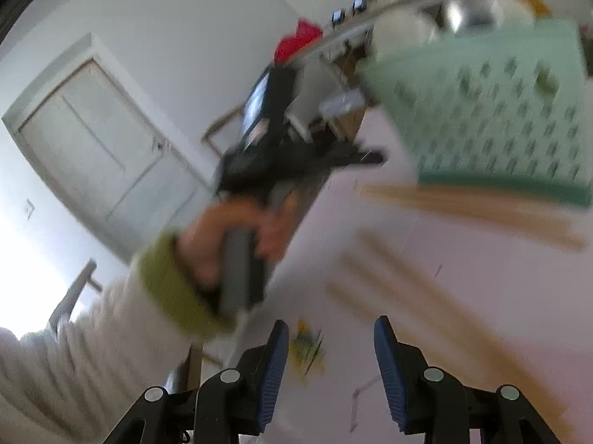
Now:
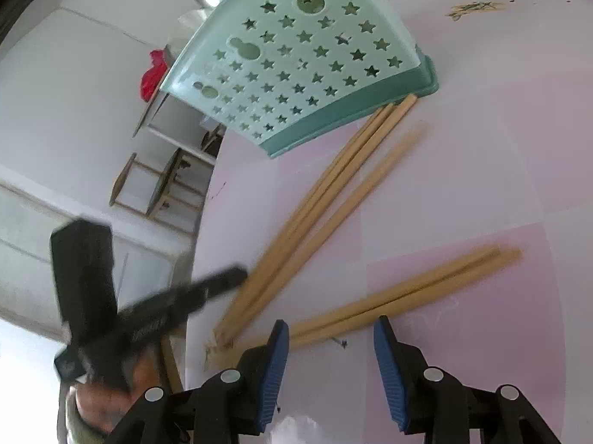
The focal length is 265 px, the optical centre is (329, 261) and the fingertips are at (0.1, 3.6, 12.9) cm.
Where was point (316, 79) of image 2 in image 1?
[509, 144]
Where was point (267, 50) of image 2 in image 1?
[486, 98]
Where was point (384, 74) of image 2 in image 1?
[561, 173]
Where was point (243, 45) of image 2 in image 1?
[468, 80]
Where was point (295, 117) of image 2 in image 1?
[468, 165]
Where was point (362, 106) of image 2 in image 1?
[529, 187]
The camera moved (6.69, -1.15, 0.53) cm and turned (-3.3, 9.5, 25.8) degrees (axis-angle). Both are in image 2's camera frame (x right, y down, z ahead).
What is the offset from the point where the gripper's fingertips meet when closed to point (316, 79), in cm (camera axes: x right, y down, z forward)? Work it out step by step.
Same point in image 1: (509, 144)
Lens distortion: too large to triangulate
Depth by eye ≈ 15.8 cm
Right of the camera ≈ -0.9 cm
Down from the camera ≈ -13.2 cm
From the fingertips = (right, down, depth) − fingertips = (-0.9, -13.2, 15.8) − (0.1, 3.6, 12.9) = (-1.0, -16.8, 2.9) cm
Would the fingertips close on that exact spot? no
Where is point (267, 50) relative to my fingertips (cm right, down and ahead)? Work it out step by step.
Same point in image 1: (486, 98)
Lens distortion: too large to triangulate
Depth by eye ≈ 13.3 cm
Right of the camera ≈ -4.1 cm
Down from the camera ≈ -14.3 cm
From the fingertips = (right, down, depth) − fingertips = (-4.1, -14.3, 13.3) − (0.1, 3.6, 12.9) = (-4.2, -17.9, 0.4) cm
Would the fingertips close on that exact spot? no
